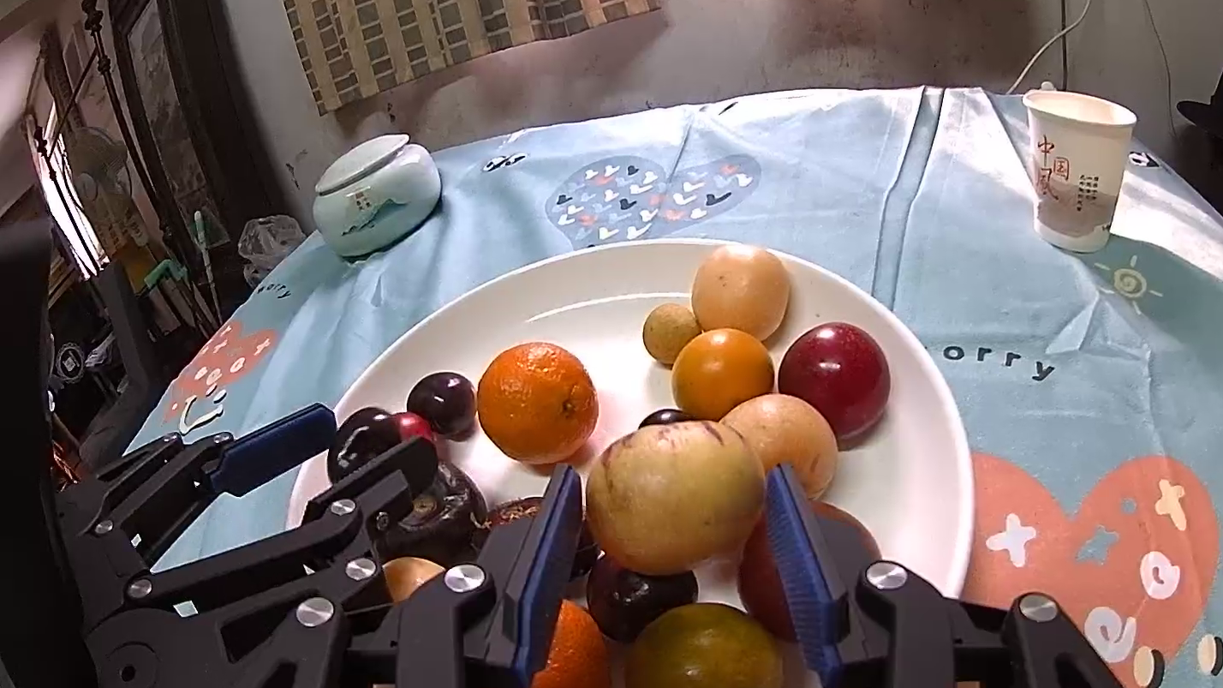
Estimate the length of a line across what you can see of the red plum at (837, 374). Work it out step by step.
Real span ≈ 4.1 cm
Edges: (796, 339), (883, 414)
Span in pixels = √((883 − 796)² + (414 − 339)²) = 115 px
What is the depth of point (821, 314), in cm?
22.2
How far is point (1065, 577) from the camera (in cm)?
12.5
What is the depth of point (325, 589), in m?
0.077
